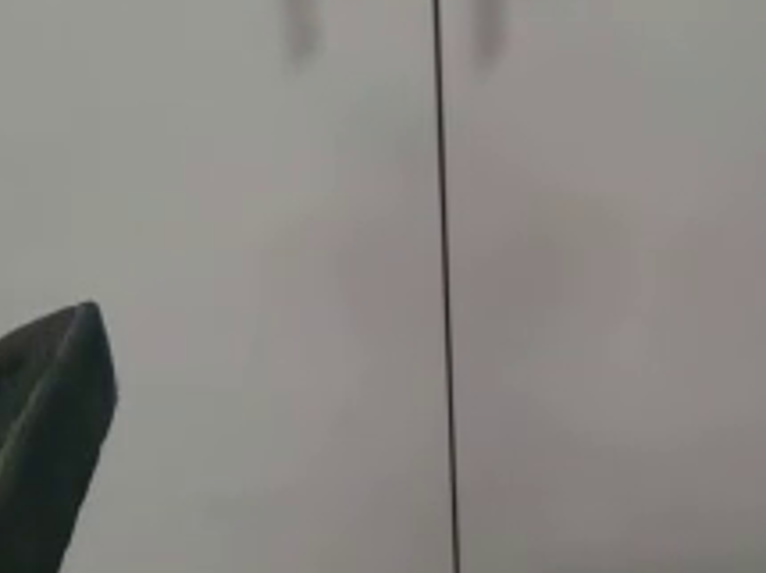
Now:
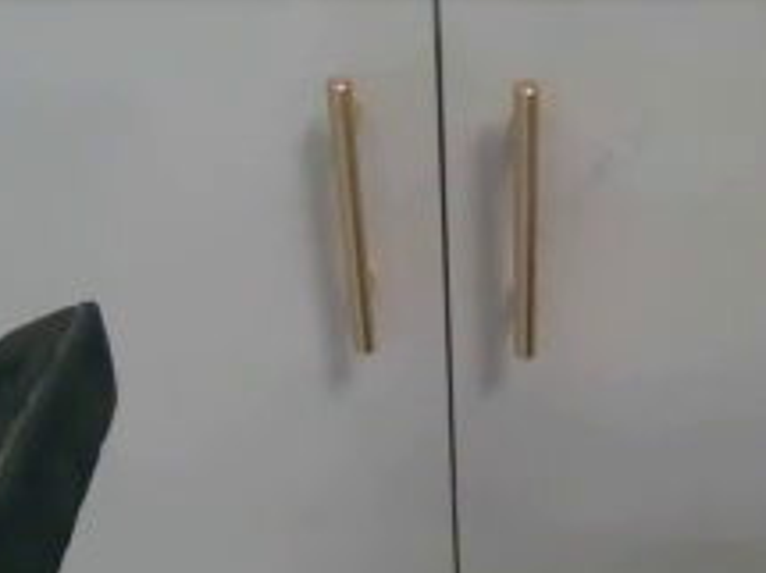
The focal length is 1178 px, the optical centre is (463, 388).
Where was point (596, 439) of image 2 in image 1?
[617, 131]
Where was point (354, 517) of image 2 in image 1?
[325, 253]
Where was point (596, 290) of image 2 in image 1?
out of view
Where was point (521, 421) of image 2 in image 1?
[526, 106]
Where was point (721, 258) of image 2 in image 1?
out of view
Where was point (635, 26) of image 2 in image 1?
out of view
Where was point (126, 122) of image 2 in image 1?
out of view
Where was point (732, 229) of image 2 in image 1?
out of view
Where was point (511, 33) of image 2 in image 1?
out of view
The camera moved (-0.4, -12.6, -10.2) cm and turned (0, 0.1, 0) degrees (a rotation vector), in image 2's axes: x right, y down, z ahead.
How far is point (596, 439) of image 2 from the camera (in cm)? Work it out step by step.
Same point in image 1: (617, 131)
Lens distortion: small
With the camera's turn undone = (617, 131) rotated by (0, -0.1, 0) degrees = (615, 131)
Parallax in y = 131 - 439 = -308 px
Pixels from centre = 131 - 388 = -257 px
Depth = (focal length * move down - pixels from centre * move ahead) / parallax = (1178 * (-12.6) - (-257) * (-10.2)) / (-308) = (-14842.8 - 2621.4) / (-308) = -17464.2 / (-308) = 56.7 cm
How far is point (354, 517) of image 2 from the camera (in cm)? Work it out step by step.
Same point in image 1: (325, 253)
Lens distortion: small
With the camera's turn undone = (325, 253) rotated by (0, -0.1, 0) degrees = (323, 253)
Parallax in y = 253 - 517 = -264 px
Pixels from centre = 253 - 388 = -135 px
Depth = (focal length * move down - pixels from centre * move ahead) / parallax = (1178 * (-12.6) - (-135) * (-10.2)) / (-264) = (-14842.8 - 1377) / (-264) = -16219.8 / (-264) = 61.4 cm
